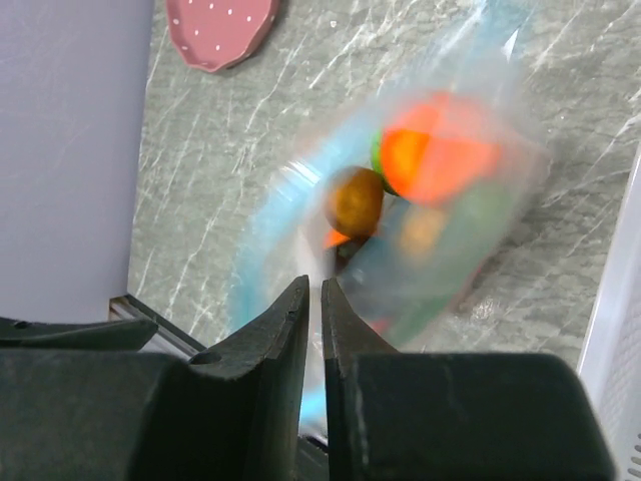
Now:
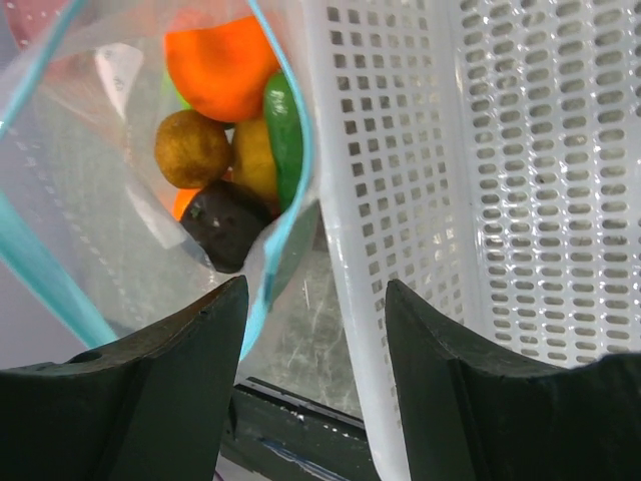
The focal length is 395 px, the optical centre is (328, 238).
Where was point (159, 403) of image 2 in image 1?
on the gripper
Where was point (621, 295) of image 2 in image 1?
out of view
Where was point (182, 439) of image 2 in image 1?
on the gripper
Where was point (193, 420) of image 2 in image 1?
on the gripper
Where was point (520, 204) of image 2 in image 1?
out of view
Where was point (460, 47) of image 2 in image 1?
out of view
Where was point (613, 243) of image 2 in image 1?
out of view
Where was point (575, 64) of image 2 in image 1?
out of view
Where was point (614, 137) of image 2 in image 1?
out of view
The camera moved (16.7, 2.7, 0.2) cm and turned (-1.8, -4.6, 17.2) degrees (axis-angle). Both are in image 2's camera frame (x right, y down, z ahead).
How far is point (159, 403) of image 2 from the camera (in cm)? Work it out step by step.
Match in image 1: it moves with the camera, so can't triangulate
Depth by eye ≈ 7.3 cm
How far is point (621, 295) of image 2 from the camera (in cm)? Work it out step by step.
Match in image 1: out of view, so can't triangulate
Depth by eye ≈ 21.8 cm
